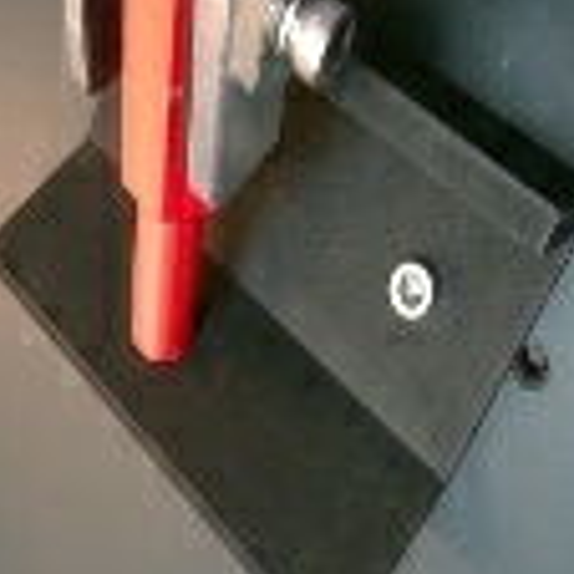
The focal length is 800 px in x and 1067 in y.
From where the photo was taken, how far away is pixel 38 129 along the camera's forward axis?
0.24 metres

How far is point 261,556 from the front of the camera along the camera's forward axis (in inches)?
6.98

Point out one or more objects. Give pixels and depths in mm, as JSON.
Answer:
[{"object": "fixture", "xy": [358, 368], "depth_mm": 196}]

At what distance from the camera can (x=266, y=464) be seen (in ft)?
0.61

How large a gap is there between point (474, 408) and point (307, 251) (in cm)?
4.6

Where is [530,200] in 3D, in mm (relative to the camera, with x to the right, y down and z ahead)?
(38, -10, 135)

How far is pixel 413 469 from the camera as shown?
190 mm

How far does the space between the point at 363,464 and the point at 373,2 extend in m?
0.08

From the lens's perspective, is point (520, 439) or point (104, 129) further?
point (104, 129)

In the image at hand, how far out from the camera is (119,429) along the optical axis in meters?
0.24

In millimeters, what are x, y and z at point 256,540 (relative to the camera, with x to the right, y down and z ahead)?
(-7, 42, 179)

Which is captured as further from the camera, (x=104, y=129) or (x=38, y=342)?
(x=38, y=342)

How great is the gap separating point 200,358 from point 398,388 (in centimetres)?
4.7

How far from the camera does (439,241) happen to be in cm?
18.5

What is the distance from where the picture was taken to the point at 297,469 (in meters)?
0.19

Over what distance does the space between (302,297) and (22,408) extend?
11.2 cm

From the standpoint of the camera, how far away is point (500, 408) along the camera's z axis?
0.623 feet
